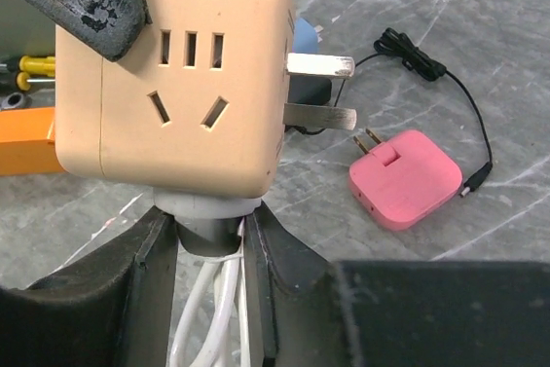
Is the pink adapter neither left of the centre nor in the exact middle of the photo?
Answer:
yes
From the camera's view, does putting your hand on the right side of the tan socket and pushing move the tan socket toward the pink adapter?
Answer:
no
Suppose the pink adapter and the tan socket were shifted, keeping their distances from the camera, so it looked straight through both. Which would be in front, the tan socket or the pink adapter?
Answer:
the tan socket
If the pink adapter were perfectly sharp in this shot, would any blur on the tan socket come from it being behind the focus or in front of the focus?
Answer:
in front of the focus
